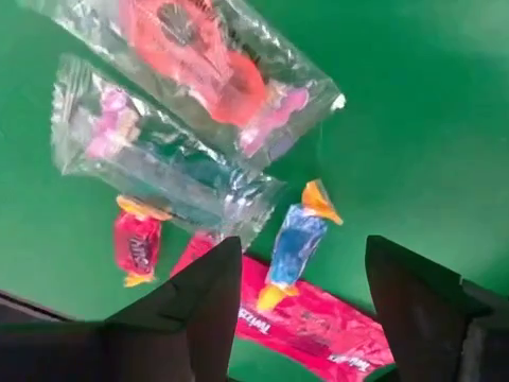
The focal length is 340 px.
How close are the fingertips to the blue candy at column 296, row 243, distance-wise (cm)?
Around 2.1 cm

